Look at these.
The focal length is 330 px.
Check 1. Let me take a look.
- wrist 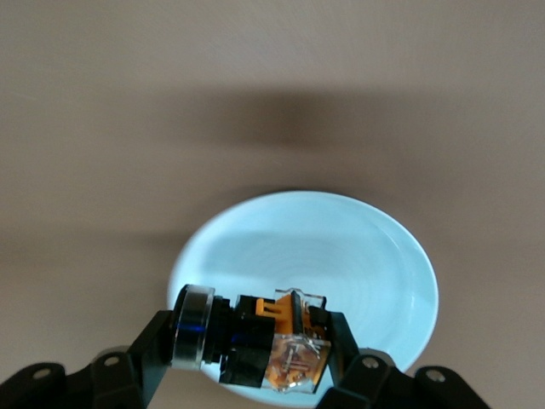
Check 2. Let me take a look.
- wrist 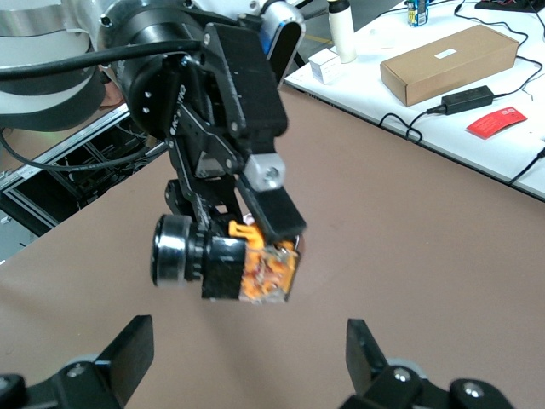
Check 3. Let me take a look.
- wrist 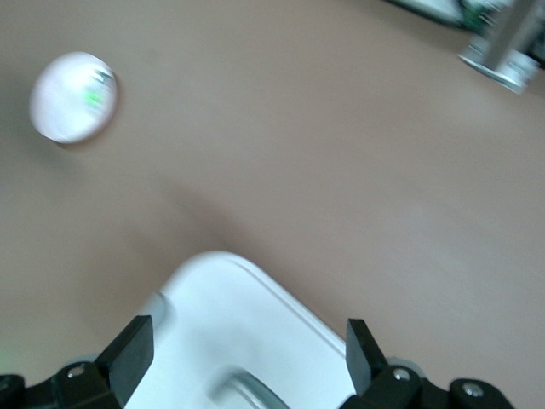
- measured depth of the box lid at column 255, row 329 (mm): 310
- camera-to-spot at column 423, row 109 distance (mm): 465
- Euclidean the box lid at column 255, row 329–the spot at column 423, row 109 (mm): 375
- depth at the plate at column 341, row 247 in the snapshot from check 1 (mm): 232
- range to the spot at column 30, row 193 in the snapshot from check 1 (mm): 231
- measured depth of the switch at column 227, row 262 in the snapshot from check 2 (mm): 188
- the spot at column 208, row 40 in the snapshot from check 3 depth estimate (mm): 598
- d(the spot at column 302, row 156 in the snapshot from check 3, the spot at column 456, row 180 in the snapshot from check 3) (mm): 213
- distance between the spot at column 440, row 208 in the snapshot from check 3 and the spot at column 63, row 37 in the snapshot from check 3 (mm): 815
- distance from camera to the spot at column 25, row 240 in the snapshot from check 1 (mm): 246
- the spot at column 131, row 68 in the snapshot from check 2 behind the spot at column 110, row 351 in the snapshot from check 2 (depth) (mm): 107
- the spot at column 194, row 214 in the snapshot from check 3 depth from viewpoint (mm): 527
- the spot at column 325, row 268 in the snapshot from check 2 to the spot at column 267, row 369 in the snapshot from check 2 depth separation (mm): 92
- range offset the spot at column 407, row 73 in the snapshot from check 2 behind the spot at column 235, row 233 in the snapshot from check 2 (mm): 688
